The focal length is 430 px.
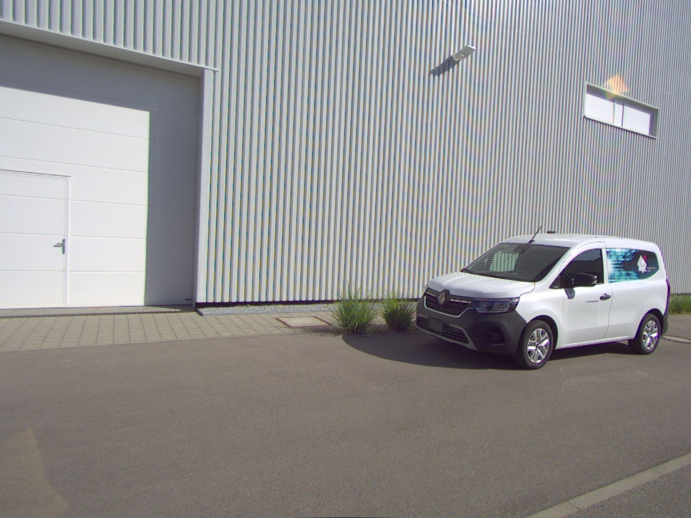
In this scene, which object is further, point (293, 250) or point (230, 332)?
point (293, 250)

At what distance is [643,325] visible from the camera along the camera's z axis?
6.85 metres

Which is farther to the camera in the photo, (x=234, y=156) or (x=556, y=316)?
(x=234, y=156)

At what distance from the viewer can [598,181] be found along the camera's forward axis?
45.7ft

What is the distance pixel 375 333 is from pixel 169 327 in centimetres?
323

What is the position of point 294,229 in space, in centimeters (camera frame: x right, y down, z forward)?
(-108, -59, 897)

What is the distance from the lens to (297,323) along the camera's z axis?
737cm

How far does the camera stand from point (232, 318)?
7.41 metres

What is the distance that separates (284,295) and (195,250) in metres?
1.98

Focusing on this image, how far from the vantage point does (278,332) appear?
21.7 ft

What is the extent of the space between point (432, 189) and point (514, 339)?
5931 millimetres

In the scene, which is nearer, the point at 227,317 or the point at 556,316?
the point at 556,316

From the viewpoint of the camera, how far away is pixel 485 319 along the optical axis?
527 cm

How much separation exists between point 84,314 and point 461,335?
636cm

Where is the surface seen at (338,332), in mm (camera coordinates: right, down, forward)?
(-112, 1131, 6813)

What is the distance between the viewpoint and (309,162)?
9.04m

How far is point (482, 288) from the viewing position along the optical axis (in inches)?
216

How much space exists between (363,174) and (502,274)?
4.66 m

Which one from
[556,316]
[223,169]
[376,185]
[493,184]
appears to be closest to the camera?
[556,316]

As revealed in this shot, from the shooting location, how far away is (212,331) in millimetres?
6379

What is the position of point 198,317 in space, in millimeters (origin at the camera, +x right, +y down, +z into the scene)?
(-2533, 973, 7315)

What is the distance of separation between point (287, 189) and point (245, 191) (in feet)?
2.89

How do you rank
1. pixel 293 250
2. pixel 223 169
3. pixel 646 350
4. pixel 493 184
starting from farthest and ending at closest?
pixel 493 184 → pixel 293 250 → pixel 223 169 → pixel 646 350
